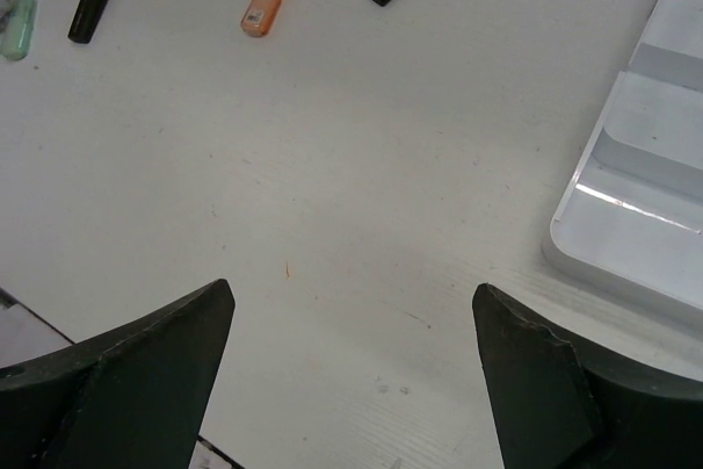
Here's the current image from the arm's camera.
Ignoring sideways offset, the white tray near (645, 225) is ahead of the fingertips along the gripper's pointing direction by 126 mm.
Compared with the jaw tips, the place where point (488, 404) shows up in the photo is lower.
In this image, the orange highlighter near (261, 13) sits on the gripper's left.
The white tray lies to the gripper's right.
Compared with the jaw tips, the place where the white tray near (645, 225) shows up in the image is higher.
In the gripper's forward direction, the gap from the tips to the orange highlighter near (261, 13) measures 356 mm.
